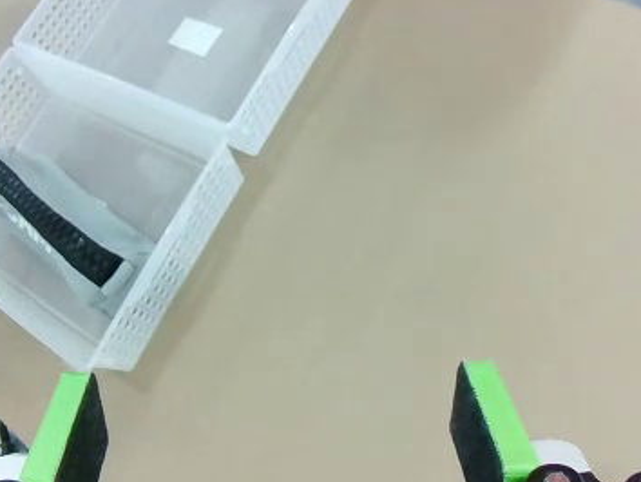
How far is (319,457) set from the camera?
47.3cm

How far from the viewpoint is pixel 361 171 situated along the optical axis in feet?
1.779

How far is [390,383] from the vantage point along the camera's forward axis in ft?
1.576

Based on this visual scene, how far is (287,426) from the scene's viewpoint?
1.593 ft

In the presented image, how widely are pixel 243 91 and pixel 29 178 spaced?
0.771 ft

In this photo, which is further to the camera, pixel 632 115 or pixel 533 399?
pixel 632 115

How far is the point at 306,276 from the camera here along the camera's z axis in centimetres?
52.3

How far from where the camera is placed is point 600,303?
46.2 centimetres

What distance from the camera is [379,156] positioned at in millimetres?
543

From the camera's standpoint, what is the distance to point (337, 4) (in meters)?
0.576

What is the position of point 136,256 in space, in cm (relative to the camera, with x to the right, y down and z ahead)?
(-16.1, 1.5, 56.3)

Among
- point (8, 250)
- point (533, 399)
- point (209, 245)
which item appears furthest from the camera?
point (8, 250)

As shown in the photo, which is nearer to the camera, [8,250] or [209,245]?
[209,245]

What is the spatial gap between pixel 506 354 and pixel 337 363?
12.6 centimetres

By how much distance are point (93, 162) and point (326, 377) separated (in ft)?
1.024

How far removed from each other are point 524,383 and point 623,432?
8.4 cm

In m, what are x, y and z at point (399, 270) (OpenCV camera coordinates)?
(0.061, 0.023, 0.507)

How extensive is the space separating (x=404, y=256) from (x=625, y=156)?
0.199m

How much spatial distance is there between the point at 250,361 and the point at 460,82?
0.292 metres

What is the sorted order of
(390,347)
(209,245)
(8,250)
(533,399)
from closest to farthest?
(533,399) < (390,347) < (209,245) < (8,250)

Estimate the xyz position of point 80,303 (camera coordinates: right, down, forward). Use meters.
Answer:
(-0.214, 0.058, 0.562)

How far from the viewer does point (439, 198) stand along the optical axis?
51.9 cm

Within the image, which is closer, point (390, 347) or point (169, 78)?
point (390, 347)
